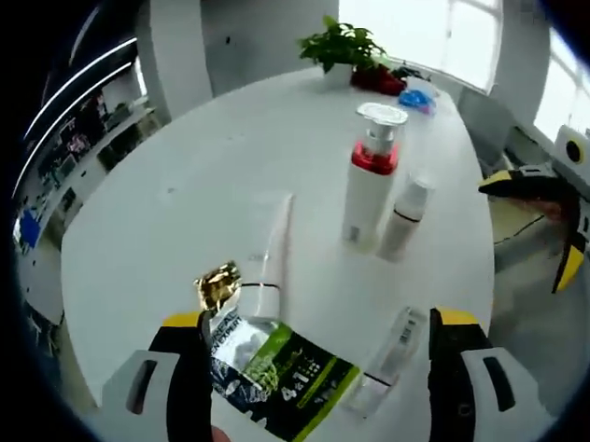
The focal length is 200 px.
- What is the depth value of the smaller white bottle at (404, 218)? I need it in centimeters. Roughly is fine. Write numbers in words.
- Sixteen centimetres
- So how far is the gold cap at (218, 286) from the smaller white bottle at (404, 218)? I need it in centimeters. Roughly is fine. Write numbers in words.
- Twenty-two centimetres
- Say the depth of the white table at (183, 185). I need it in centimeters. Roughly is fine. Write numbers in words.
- Thirty-six centimetres
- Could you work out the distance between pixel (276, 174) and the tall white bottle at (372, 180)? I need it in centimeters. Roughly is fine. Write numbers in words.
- Twenty-two centimetres
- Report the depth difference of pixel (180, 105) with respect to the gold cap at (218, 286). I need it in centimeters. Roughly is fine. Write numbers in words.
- One hundred sixty-five centimetres
